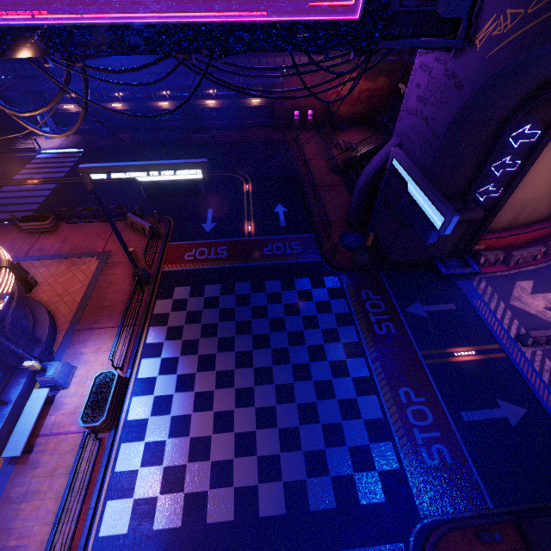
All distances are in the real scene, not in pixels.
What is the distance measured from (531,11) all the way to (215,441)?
18.0 meters

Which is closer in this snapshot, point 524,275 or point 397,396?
point 397,396

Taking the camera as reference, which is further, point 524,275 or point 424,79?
point 524,275

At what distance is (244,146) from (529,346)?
94.6 ft

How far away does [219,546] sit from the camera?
30.3 ft

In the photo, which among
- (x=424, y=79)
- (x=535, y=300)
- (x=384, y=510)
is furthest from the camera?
(x=535, y=300)

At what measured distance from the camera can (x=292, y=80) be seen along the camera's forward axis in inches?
1169

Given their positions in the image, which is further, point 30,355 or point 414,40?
point 30,355

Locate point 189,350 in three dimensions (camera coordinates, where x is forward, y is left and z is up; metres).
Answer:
(13.95, 4.34, -3.82)

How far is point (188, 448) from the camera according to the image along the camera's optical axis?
11117 mm

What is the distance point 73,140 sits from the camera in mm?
30672

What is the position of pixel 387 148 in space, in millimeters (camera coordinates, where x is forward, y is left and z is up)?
(16391, -6684, 7555)

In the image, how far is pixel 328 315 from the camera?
1534 cm

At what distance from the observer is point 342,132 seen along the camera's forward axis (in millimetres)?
31969

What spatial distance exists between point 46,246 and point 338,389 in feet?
68.9

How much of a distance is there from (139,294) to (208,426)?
8.65m

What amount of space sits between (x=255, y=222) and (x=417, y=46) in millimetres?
13478

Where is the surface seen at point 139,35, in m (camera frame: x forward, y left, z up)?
(9.22, 4.54, 8.02)

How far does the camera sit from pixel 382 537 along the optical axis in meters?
9.35

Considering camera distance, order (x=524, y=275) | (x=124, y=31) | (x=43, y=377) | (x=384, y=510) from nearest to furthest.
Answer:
1. (x=124, y=31)
2. (x=384, y=510)
3. (x=43, y=377)
4. (x=524, y=275)

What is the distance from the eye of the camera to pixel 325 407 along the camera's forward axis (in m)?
12.1

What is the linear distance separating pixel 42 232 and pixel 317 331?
20723 millimetres

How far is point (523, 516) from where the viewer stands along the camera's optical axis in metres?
9.55
